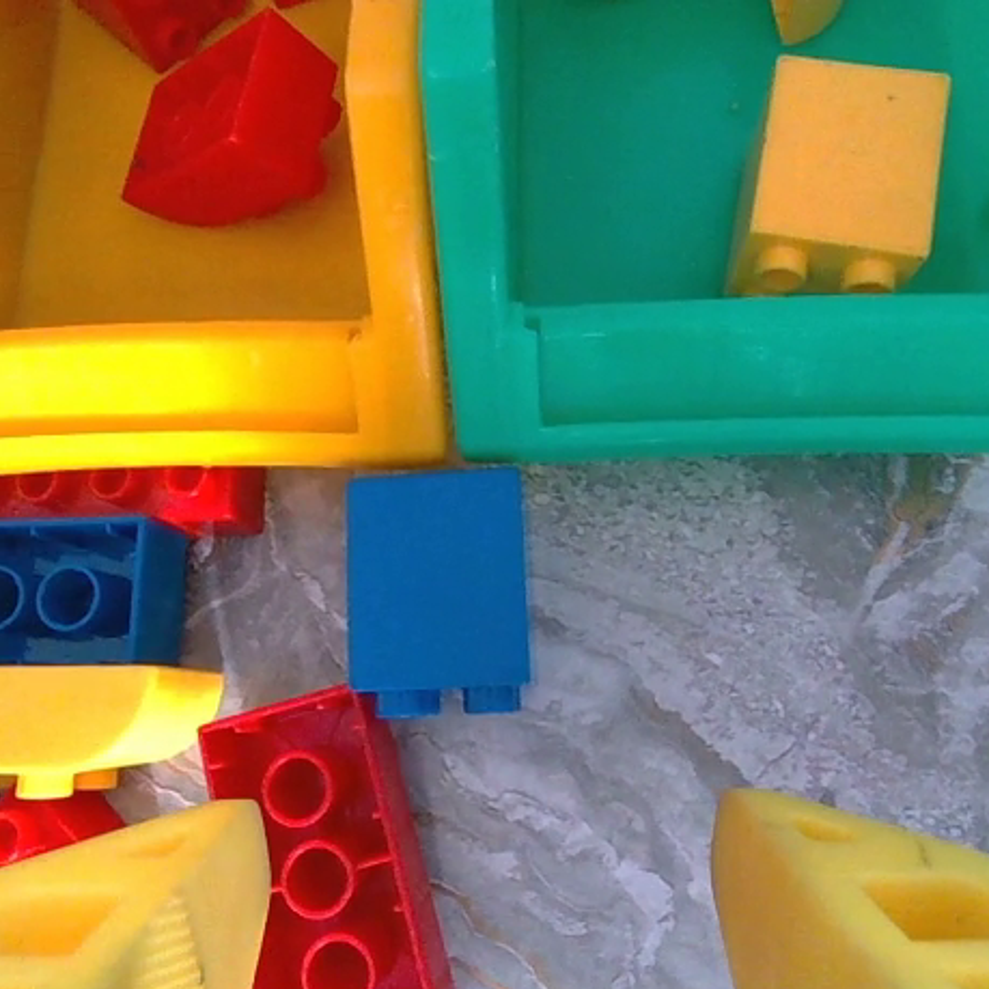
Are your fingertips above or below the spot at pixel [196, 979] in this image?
above
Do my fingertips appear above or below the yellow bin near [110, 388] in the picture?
below
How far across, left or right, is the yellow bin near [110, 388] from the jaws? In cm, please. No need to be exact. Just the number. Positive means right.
-7
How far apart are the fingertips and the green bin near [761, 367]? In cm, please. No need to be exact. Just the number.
9
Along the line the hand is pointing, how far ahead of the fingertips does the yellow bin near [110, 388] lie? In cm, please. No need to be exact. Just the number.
8
